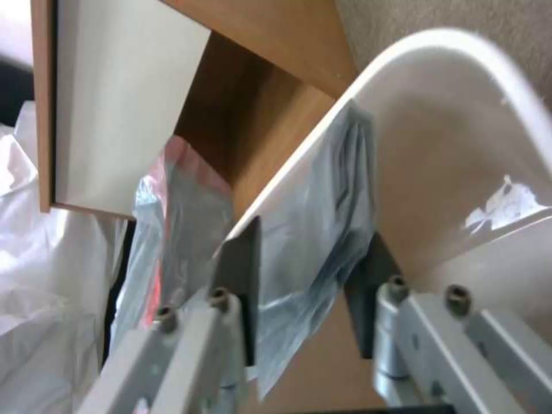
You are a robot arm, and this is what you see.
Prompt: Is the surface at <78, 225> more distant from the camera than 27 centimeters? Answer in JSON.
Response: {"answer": true}

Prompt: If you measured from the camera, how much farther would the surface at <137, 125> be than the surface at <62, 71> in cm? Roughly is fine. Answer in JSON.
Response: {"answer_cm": 8}

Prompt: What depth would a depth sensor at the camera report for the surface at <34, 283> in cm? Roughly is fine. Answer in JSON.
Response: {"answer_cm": 49}

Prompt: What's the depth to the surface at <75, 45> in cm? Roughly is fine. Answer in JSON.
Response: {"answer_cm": 30}

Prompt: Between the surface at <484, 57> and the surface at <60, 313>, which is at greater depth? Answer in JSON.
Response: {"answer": "surface at <60, 313>"}

